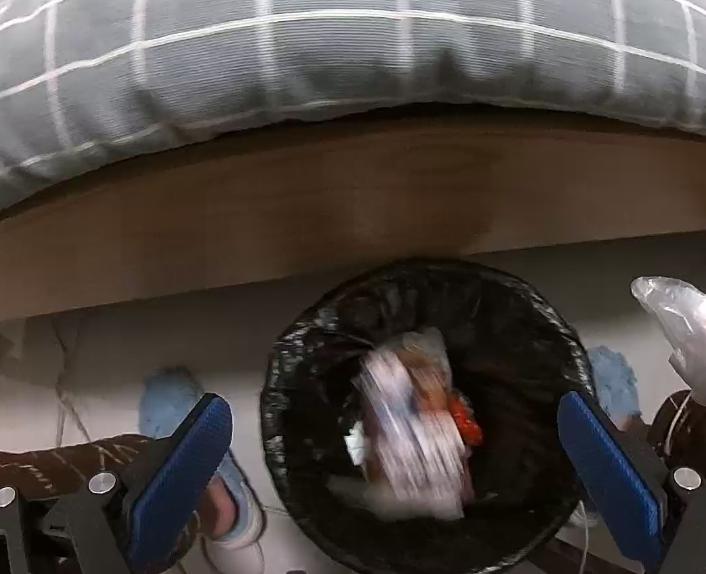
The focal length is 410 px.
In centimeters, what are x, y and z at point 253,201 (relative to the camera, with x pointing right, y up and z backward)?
(-5.9, 5.0, -23.1)

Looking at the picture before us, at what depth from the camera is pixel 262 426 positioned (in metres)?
0.304

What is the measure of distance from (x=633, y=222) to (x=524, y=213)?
0.141 metres

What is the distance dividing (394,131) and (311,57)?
0.076m

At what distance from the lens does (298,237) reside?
0.281 m

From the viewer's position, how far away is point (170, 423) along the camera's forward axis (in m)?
0.484

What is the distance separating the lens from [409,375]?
0.440 meters

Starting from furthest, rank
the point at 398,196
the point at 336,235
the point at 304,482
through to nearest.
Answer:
1. the point at 304,482
2. the point at 336,235
3. the point at 398,196

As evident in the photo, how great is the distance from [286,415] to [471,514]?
0.228m

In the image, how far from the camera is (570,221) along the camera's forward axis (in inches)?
12.01

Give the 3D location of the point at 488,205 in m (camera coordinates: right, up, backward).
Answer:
(0.094, 0.057, -0.269)

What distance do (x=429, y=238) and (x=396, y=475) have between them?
0.249 metres

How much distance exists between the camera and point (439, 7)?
0.120 meters

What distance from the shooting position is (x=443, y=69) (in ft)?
0.437

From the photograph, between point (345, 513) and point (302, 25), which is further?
point (345, 513)

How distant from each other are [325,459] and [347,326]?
0.426 ft

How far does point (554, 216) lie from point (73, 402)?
73.4cm

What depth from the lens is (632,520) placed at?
5.7cm

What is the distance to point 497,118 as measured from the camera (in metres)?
0.191

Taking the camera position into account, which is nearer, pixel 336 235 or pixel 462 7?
pixel 462 7

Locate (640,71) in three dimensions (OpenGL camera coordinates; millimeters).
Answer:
(126, 98, -130)

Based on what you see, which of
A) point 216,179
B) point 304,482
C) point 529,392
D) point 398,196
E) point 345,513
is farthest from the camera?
point 529,392

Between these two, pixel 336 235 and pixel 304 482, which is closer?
pixel 336 235
